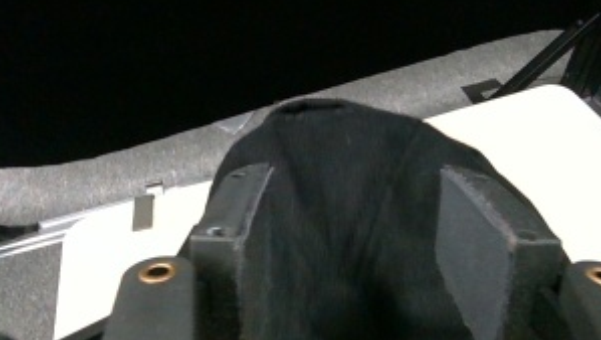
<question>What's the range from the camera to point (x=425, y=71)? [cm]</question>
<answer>143 cm.</answer>
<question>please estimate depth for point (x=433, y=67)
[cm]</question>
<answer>144 cm.</answer>
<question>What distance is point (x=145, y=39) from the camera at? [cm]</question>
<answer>99 cm.</answer>
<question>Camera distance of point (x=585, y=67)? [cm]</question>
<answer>125 cm.</answer>
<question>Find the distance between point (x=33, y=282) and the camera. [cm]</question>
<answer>121 cm.</answer>
